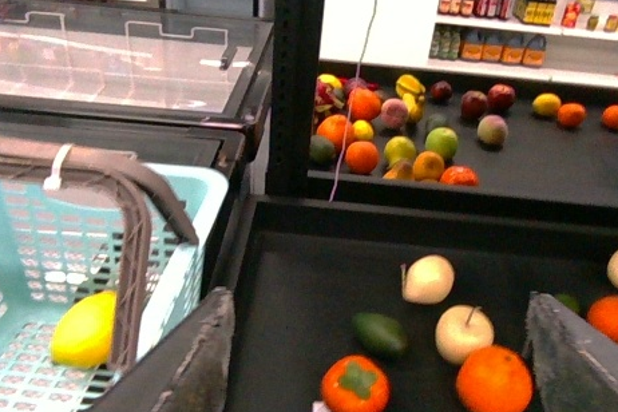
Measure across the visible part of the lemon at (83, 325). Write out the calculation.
True size ≈ 6.6 cm
Opposite edges: (78, 366), (87, 297)
Size in the image = sqrt((87 - 78)^2 + (366 - 297)^2) = 70 px
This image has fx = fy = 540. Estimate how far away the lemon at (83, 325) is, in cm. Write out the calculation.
Distance = focal length * true size / size in the image = 540 * 6.6 / 70 = 50.9 cm
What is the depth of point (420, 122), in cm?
152.6
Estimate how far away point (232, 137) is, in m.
1.02
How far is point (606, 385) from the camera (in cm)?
7.6
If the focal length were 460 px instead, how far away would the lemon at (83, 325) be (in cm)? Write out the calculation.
Distance = focal length * true size / size in the image = 460 * 6.6 / 70 = 43.4 cm
